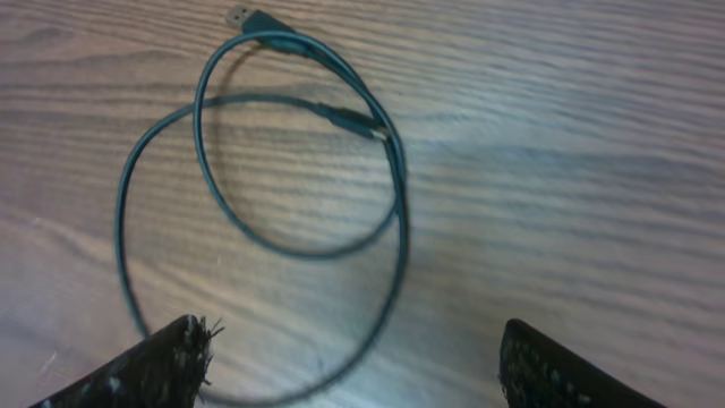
Input: Tell me which of pixel <525, 373> and pixel <338, 362> sits nearer to the lens.
A. pixel <525, 373>
B. pixel <338, 362>
Output: A.
Input: Tell me which of pixel <487, 264> and pixel <37, 164> sits nearer to the lens.
A. pixel <487, 264>
B. pixel <37, 164>
Output: A.
Input: Tell me which of pixel <696, 95> and pixel <185, 244> sits nearer to the lens.
A. pixel <696, 95>
B. pixel <185, 244>
Output: A.
Input: Give me the range from the camera to pixel <309, 151>.
A. 10 cm
B. 19 cm
Output: B.
Input: How far is pixel <696, 95> to pixel <338, 362>?
A. 86 cm
B. 20 cm
C. 10 cm
D. 42 cm
Output: B.
